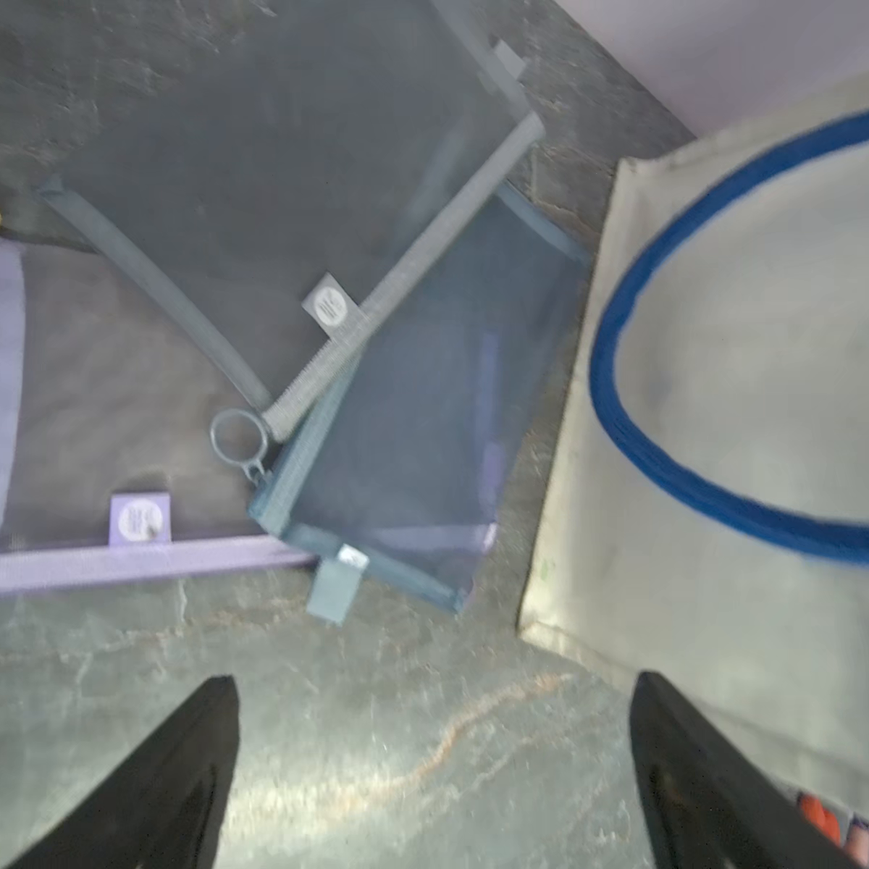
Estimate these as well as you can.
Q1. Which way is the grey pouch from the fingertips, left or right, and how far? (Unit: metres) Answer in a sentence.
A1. Measured left/right from the fingertips, the grey pouch sits 0.07 metres to the left.

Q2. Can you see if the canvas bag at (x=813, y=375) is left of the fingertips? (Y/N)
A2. N

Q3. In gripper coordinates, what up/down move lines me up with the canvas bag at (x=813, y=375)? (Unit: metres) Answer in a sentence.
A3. The gripper's vertical error to the canvas bag at (x=813, y=375), expressed in its own frame, is 0.02 metres up.

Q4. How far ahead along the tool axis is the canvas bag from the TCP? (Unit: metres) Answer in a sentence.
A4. Along the gripper's pointing direction, the canvas bag lies ahead of the fingertips by 0.11 metres.

